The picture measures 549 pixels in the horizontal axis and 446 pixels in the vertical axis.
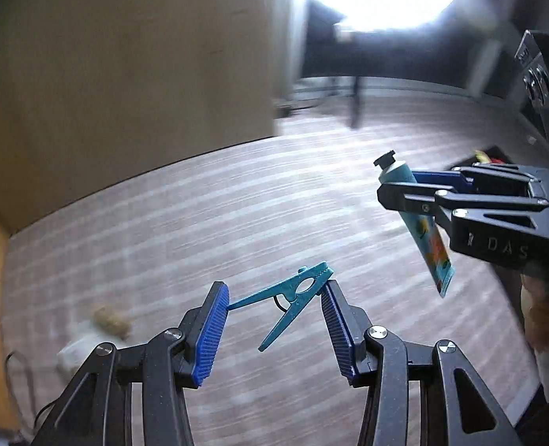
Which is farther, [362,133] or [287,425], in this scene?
[362,133]

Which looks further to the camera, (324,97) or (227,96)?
(324,97)

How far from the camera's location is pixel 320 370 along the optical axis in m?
0.195

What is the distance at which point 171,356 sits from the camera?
0.214 feet

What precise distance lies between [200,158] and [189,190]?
0.059 m

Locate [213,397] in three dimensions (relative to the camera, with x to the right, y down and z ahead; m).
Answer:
(-0.057, 0.161, 0.176)

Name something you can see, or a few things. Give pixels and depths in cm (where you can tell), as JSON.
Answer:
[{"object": "teal plastic clothespin", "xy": [291, 297]}, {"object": "checked tablecloth", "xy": [200, 224], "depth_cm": 27.6}, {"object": "tube", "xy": [423, 228], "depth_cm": 11.5}]

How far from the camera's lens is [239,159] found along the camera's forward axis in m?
0.336

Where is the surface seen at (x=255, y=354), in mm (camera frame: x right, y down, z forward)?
(-18, 123, 202)

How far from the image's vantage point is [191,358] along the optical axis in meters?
0.068

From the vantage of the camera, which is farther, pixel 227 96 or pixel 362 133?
pixel 362 133

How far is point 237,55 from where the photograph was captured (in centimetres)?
25.0

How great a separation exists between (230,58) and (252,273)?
0.259m

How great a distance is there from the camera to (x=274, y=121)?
0.348 meters

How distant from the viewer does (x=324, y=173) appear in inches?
12.98

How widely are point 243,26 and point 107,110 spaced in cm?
19.5

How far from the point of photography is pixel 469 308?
222mm

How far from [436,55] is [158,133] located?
787 millimetres
